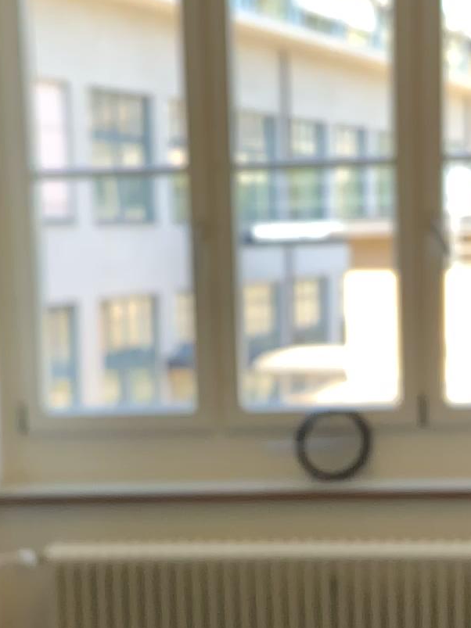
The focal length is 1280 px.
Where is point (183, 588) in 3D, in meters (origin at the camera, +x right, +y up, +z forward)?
(-0.15, -0.78, 3.61)

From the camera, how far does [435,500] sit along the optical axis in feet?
12.1

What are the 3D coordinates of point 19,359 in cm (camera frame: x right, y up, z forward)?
(-66, -14, 391)

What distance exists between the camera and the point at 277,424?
3893 millimetres

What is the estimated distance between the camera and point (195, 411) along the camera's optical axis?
391 centimetres

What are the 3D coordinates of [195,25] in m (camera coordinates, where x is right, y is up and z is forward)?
(-0.12, 0.85, 3.79)

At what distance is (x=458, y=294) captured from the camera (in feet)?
12.5

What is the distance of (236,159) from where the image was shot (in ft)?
12.5

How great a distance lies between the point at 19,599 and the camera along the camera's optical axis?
3648 millimetres

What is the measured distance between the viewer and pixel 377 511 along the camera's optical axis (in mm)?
3705

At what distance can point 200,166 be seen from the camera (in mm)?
3826

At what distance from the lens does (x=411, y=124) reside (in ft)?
12.3
